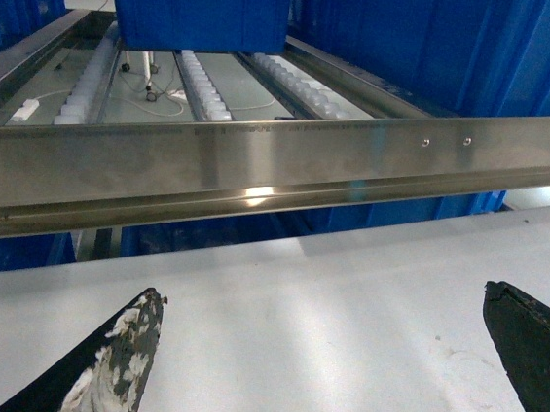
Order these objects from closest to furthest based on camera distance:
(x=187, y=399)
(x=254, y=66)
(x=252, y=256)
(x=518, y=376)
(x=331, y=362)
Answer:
(x=518, y=376) → (x=187, y=399) → (x=331, y=362) → (x=252, y=256) → (x=254, y=66)

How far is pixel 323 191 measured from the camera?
41.6 centimetres

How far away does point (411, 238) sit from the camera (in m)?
0.519

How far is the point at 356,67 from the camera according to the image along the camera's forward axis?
2.138 feet

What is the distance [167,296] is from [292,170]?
178 mm

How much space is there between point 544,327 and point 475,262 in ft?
1.541

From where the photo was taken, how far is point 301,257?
0.465 metres

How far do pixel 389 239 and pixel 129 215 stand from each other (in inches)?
12.67

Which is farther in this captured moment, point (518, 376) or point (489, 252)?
point (489, 252)

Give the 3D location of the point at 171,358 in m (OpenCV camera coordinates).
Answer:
(-0.091, 0.135, 0.350)

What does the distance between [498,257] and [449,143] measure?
20.1 centimetres

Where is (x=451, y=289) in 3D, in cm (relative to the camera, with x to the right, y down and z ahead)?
(20.9, 9.9, 45.6)

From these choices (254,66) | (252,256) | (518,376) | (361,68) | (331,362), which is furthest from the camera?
(254,66)

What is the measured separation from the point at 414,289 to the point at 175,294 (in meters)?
0.266

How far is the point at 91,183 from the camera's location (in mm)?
330

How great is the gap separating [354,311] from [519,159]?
27.5cm

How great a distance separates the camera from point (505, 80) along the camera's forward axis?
16.87 inches

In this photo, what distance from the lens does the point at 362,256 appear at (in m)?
0.482

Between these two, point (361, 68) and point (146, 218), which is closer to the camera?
point (146, 218)

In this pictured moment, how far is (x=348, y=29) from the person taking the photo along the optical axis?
71.9cm

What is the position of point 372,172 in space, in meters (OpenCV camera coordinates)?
(0.102, -0.035, 0.411)

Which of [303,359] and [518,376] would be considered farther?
[303,359]

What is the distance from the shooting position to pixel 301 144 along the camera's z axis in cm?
36.7
